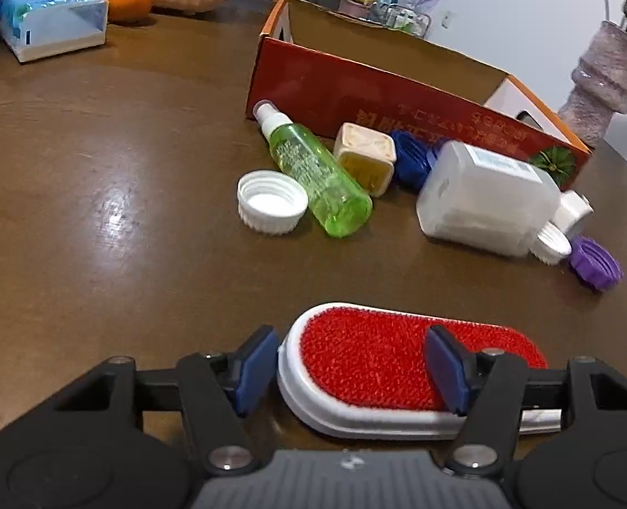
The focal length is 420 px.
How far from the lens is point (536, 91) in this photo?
3.645 feet

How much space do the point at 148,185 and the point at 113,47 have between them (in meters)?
0.251

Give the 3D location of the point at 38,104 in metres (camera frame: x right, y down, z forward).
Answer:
(-0.222, -0.113, 0.265)

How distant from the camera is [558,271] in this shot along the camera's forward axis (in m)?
0.296

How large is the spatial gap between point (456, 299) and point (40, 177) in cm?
26.5

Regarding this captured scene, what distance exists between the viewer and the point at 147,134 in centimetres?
27.5

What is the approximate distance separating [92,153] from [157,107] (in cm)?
8.2

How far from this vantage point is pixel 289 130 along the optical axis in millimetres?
270

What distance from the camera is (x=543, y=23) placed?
3.538 ft

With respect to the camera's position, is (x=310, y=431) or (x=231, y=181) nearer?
(x=310, y=431)

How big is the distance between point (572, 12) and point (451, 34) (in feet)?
2.653

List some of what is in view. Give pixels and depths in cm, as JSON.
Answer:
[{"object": "green spray bottle", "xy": [317, 178], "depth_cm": 24.3}, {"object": "purple cap", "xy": [595, 263], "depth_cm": 28.5}, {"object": "tissue box", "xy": [51, 15], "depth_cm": 29.5}, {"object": "yellow cube", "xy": [365, 150], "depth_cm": 27.3}, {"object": "red cardboard box", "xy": [413, 88], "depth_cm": 30.2}, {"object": "white jug", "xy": [486, 200], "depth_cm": 25.1}]

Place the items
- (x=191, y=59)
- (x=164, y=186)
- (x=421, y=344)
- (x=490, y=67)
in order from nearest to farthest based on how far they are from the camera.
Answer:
(x=421, y=344) < (x=164, y=186) < (x=191, y=59) < (x=490, y=67)

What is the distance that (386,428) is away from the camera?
0.135m

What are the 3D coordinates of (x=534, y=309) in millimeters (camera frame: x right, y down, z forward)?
(147, 39, 252)

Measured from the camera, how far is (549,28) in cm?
105.1

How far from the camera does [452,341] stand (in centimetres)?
12.2

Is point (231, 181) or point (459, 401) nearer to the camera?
point (459, 401)
